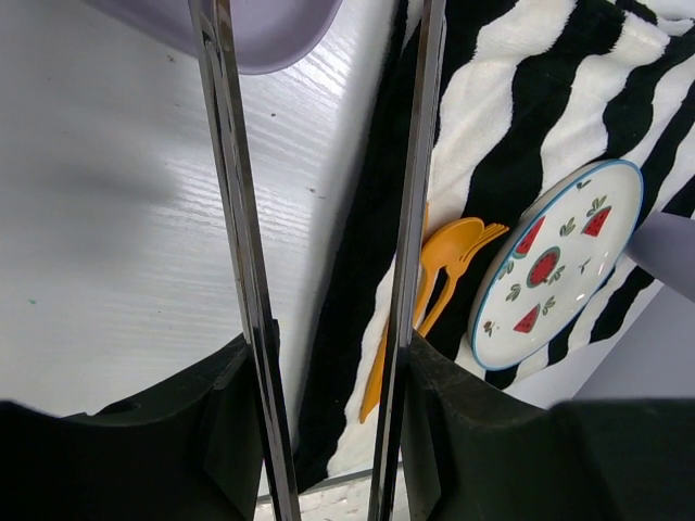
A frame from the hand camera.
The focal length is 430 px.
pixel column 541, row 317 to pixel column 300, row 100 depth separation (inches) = 9.6
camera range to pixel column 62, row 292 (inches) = 6.4
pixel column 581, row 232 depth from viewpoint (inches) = 14.6
